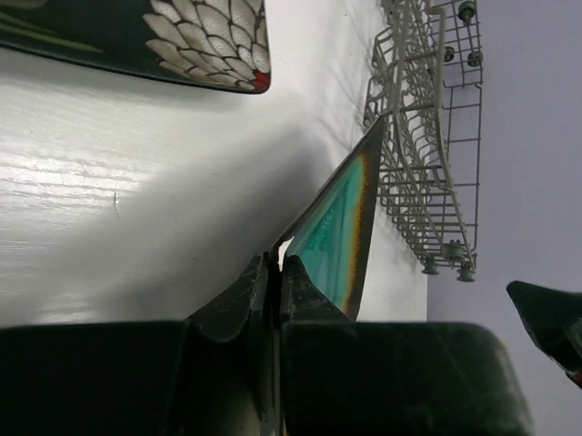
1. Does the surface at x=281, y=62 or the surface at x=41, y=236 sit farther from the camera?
the surface at x=281, y=62
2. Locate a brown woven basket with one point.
no brown woven basket visible
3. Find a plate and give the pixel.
x=341, y=236
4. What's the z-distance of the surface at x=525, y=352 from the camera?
66.6 centimeters
